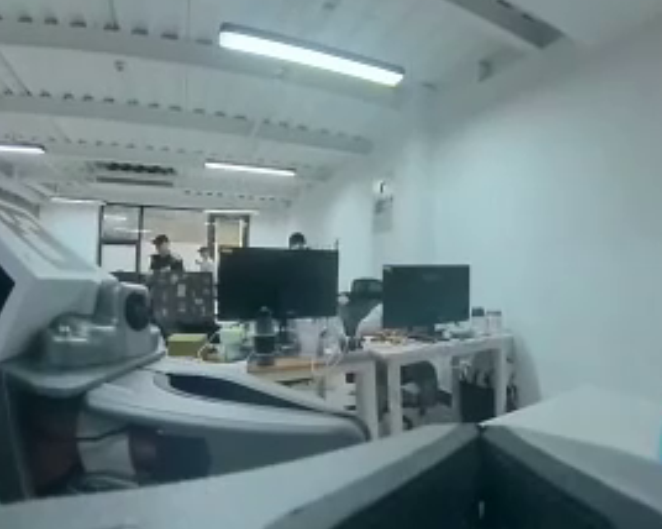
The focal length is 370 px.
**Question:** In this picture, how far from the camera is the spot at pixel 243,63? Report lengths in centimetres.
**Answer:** about 282.9 cm

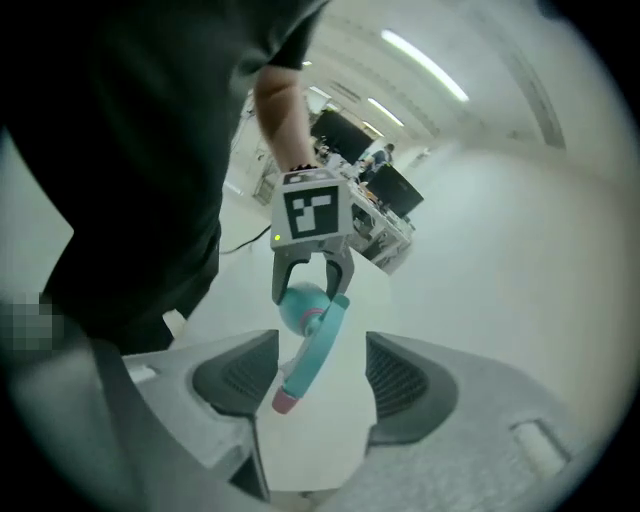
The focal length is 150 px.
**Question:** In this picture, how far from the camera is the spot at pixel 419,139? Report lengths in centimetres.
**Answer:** about 326.2 cm

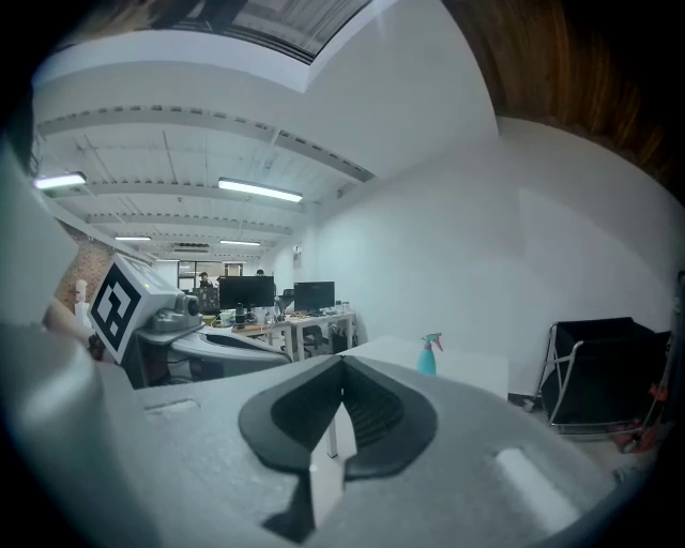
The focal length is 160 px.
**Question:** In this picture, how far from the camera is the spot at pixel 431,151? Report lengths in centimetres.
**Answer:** about 132.1 cm

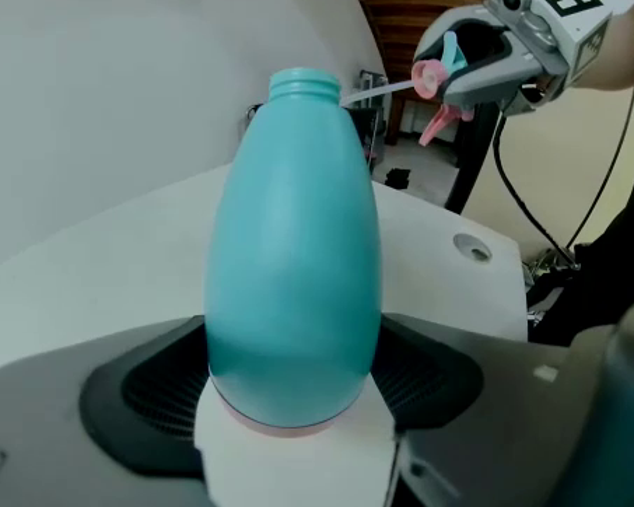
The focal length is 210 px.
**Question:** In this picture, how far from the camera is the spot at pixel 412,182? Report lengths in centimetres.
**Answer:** about 224.6 cm

